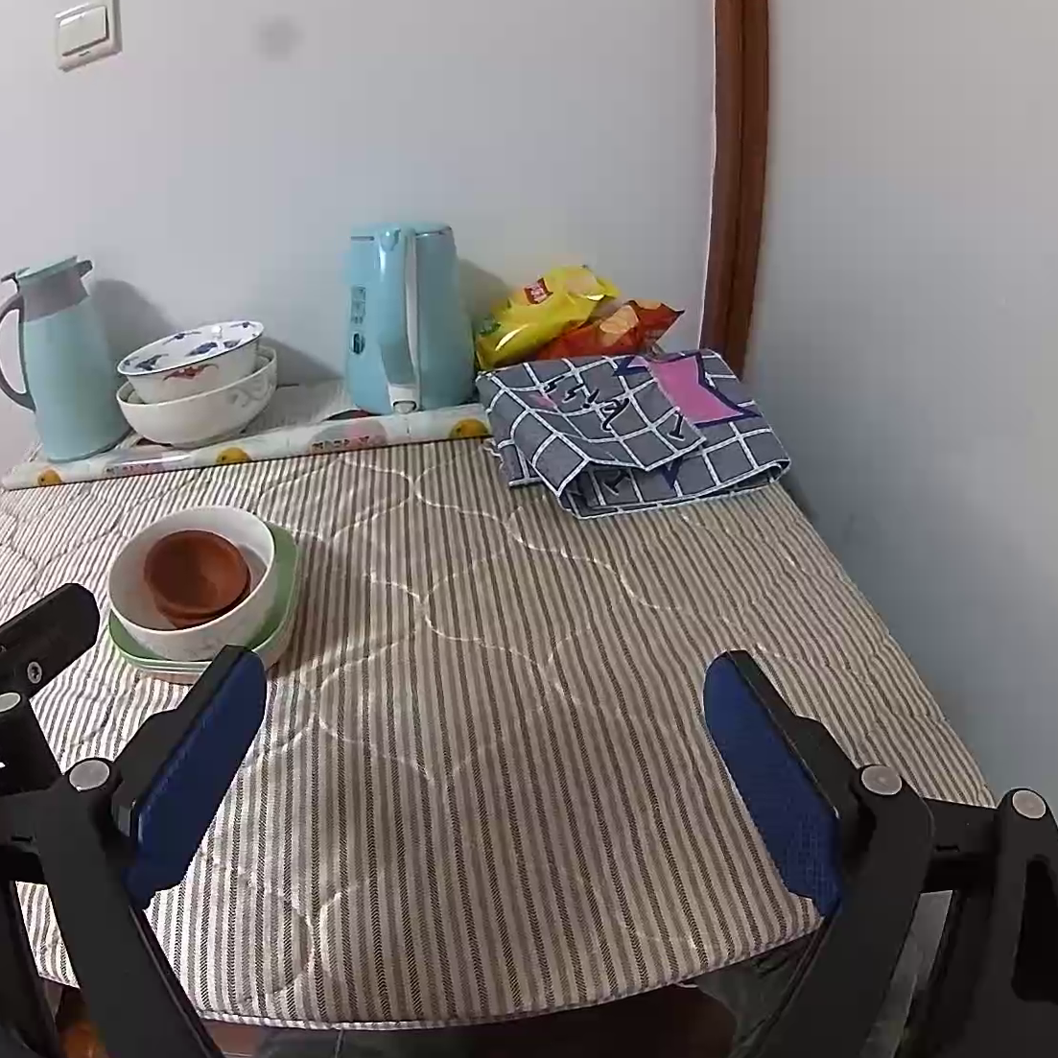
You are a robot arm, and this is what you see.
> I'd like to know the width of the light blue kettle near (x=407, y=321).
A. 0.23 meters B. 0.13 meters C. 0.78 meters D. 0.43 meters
B
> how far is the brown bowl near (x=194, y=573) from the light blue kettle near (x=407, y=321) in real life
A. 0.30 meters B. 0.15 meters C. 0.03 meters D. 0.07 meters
A
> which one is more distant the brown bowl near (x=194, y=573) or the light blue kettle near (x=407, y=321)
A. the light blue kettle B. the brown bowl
A
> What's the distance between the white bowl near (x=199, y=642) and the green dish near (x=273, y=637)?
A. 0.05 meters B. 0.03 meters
A
